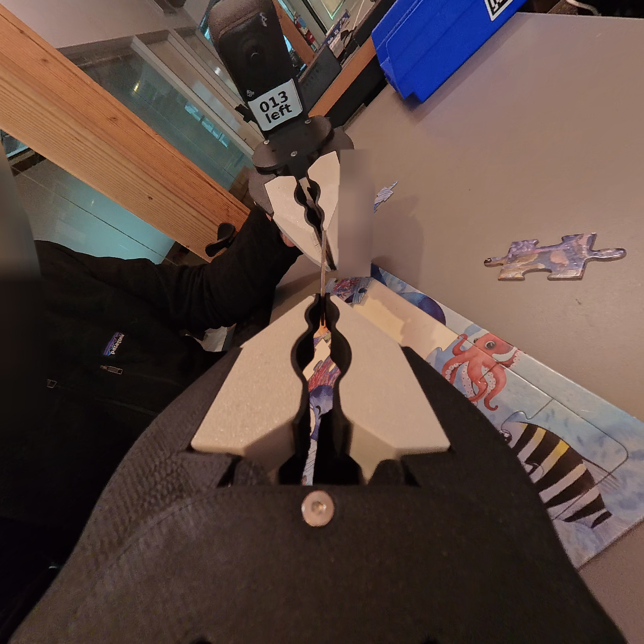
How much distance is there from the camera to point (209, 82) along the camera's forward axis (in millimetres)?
4141

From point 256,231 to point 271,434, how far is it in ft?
1.200

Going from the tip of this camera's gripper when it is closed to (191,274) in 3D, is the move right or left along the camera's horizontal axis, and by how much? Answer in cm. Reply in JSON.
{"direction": "left", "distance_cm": 22.6}

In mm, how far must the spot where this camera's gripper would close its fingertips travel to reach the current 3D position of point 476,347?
119

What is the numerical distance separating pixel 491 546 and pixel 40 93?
100.5 centimetres

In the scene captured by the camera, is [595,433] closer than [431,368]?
No

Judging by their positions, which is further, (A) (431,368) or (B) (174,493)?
(A) (431,368)

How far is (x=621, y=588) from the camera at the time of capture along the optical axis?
0.345ft

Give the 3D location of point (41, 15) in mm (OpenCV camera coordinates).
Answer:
(-2394, -2611, 2302)

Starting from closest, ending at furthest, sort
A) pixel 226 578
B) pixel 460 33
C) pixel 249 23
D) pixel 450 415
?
pixel 226 578
pixel 450 415
pixel 249 23
pixel 460 33

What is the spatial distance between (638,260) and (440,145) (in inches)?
11.07

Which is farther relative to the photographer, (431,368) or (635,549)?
(635,549)

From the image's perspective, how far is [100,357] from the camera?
366mm

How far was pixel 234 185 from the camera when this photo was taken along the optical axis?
3.949 metres

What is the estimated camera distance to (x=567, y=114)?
231 mm

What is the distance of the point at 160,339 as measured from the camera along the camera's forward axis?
16.71 inches

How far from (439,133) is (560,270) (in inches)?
11.63

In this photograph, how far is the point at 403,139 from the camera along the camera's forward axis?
44.0cm

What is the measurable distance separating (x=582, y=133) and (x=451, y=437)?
0.939 ft

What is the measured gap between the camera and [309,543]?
0.045 metres

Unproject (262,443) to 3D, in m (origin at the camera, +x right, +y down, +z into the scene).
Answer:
(-0.014, 0.029, 0.065)

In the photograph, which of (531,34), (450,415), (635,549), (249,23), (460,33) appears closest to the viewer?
(450,415)

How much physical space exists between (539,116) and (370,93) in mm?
584

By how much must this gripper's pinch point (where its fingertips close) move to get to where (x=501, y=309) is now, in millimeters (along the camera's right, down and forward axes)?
(127, 6, 39)

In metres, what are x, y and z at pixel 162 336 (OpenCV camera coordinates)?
(-0.252, 0.023, 0.428)

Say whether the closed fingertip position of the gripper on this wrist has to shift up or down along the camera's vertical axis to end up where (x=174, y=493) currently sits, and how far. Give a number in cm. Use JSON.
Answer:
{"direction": "down", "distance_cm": 5.0}

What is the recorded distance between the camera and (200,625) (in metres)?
0.037
